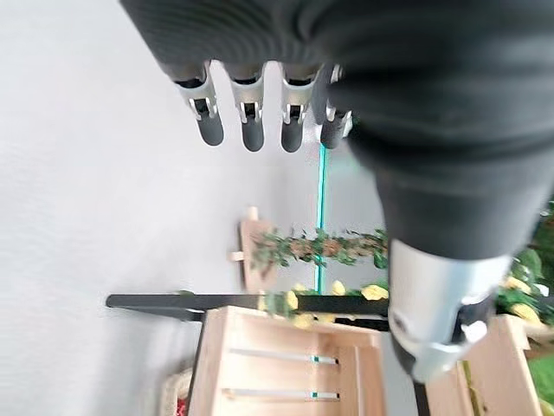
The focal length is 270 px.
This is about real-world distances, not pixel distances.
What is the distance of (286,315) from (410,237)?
1.427ft

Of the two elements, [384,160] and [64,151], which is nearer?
[384,160]

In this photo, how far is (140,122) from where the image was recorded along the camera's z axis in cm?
93.7

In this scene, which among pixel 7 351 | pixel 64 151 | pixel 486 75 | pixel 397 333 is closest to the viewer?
pixel 486 75

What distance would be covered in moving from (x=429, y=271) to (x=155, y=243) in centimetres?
95.5

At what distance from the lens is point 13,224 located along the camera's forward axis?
1.949 ft

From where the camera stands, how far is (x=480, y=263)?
0.065m

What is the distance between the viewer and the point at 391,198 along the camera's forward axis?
68 millimetres

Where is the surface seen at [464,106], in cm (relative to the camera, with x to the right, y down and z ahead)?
(3.2, -2.1, 4.9)

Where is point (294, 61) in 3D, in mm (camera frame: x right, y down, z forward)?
(3, -45, 75)

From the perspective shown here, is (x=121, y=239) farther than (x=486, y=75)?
Yes

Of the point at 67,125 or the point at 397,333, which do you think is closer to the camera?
the point at 397,333

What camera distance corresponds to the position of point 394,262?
80mm

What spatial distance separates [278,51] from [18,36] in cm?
97.1

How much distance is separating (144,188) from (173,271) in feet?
0.980

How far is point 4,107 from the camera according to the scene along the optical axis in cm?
61.4

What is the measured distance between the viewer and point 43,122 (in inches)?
26.83

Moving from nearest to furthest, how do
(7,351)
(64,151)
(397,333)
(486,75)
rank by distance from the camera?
(486,75) < (397,333) < (7,351) < (64,151)

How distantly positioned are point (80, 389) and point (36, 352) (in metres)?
0.139

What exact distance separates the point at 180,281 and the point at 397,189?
100.8 centimetres

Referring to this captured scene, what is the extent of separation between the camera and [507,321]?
282 mm

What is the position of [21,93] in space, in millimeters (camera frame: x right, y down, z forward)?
(-631, -314, 647)

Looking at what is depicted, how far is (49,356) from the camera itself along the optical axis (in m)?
0.605
